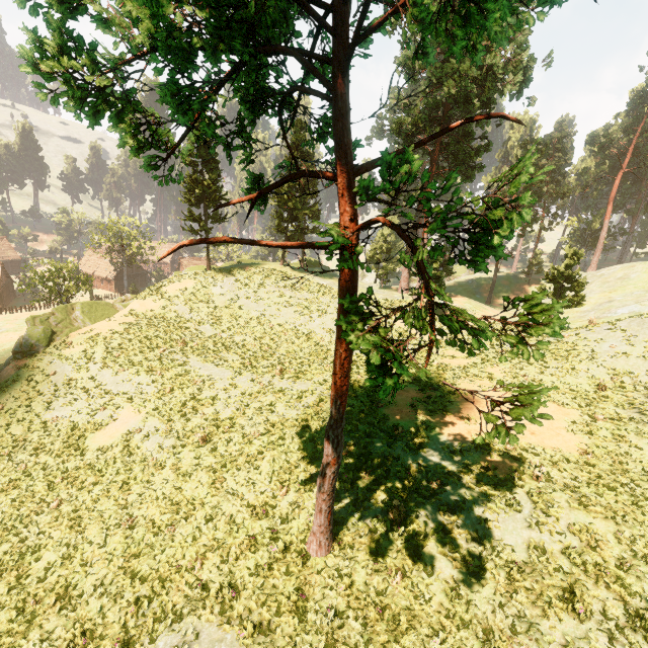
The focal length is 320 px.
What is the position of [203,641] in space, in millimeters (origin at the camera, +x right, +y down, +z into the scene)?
(-3238, 8496, 8672)

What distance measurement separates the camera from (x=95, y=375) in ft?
71.6

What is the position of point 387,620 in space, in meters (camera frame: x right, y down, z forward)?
(1.72, 8.06, 8.82)

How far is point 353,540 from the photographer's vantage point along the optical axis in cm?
1110

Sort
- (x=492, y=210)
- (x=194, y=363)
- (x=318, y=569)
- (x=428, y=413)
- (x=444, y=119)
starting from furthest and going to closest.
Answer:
(x=444, y=119) → (x=194, y=363) → (x=428, y=413) → (x=318, y=569) → (x=492, y=210)

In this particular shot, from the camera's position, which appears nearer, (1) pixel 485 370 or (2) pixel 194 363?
(1) pixel 485 370

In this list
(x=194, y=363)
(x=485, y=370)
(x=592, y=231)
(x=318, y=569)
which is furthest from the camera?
(x=592, y=231)

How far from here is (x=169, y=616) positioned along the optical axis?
9.47 m

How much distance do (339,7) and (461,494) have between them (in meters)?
14.1

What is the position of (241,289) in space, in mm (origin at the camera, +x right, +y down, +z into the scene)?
(-8842, -3743, 34719)

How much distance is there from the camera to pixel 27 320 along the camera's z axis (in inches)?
997

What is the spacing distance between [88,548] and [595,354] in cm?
2818

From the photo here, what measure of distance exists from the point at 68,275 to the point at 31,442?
3535 cm

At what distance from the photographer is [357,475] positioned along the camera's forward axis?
13.5 metres

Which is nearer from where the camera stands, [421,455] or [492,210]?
[492,210]

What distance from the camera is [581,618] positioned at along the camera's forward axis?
7.91 m

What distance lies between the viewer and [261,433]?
16078 mm

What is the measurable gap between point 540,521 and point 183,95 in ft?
47.5

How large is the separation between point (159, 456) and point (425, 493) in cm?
1269

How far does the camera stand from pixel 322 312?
1304 inches

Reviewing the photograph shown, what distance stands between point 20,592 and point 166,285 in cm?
2736

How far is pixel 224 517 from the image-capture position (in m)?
12.6

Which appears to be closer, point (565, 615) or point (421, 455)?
point (565, 615)
